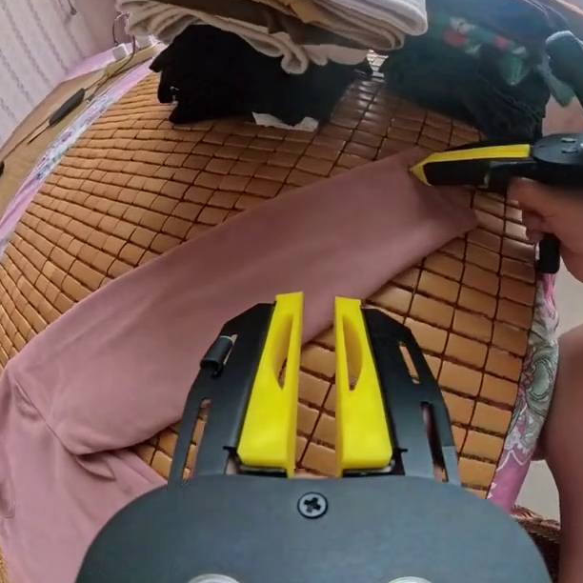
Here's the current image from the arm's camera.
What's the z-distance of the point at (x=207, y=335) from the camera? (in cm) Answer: 26.8cm
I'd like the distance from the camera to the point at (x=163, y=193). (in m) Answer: 0.364m
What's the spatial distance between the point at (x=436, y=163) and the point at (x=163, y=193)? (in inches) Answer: 14.4in
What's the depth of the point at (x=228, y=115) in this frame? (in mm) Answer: 404mm
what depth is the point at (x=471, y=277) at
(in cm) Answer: 24.9cm
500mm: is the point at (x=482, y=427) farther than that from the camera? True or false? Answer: false
